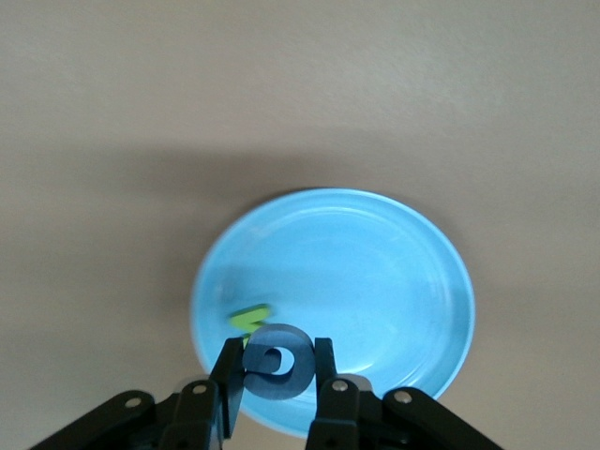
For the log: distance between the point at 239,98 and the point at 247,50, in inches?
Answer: That's roughly 1.2 in.
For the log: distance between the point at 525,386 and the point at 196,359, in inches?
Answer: That's roughly 10.5 in.
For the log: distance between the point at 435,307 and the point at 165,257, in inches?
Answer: That's roughly 8.1 in.
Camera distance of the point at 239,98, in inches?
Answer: Somewhere near 9.5 in.
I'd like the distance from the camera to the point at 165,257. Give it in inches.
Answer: Estimated at 10.7 in.
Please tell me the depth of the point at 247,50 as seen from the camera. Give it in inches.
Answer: That's 9.2 in.
